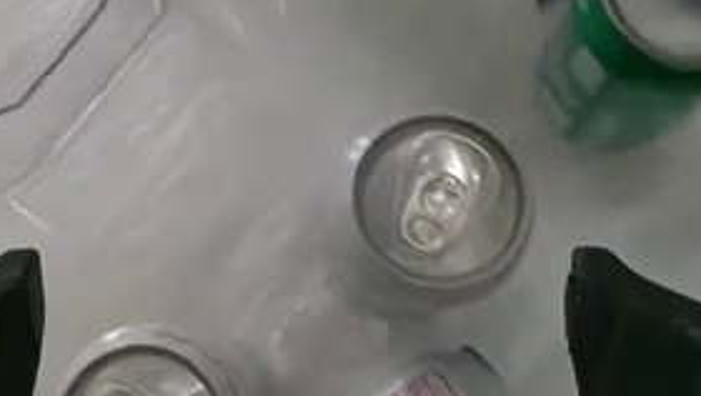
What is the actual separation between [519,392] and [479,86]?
5.51 inches

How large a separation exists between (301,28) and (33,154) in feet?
0.475

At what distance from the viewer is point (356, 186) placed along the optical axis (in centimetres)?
25.7

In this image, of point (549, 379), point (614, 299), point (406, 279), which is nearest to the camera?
point (614, 299)

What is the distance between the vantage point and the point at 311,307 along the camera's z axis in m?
0.375

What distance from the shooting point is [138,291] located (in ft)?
1.220

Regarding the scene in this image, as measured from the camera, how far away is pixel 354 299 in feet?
1.236

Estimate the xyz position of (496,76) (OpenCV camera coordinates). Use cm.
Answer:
(6.8, -5.8, 39.7)

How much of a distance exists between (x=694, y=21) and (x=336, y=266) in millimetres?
180

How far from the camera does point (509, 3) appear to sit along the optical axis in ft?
1.321

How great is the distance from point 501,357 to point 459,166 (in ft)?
0.471

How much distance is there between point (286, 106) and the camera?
0.389 meters

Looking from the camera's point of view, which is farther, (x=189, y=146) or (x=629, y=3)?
(x=189, y=146)

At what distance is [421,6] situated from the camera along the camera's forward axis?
15.76 inches

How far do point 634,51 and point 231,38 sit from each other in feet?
0.631

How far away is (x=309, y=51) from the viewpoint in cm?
39.4

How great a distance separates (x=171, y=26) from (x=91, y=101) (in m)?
0.055

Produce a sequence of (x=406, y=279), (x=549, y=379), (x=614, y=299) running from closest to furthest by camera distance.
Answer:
(x=614, y=299) → (x=406, y=279) → (x=549, y=379)

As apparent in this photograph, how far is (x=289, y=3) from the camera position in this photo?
0.397 meters

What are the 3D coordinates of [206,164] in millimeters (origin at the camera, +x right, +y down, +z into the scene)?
(-69, -16, 382)

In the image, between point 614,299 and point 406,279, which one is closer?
point 614,299

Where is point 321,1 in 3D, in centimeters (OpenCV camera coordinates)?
(-1.5, -9.7, 39.8)
